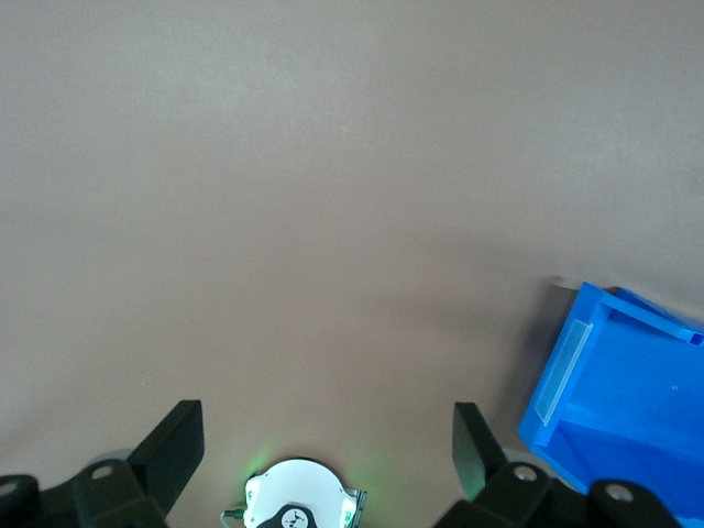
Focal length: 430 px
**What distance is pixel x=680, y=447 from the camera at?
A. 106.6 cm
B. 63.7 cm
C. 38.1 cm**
B

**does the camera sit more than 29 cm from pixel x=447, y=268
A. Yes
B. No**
A

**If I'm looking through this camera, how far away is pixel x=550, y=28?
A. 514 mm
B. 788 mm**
A

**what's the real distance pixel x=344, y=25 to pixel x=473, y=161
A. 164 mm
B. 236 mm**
B

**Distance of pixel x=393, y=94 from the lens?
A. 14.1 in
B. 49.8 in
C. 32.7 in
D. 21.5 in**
D

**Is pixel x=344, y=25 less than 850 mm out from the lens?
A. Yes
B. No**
A

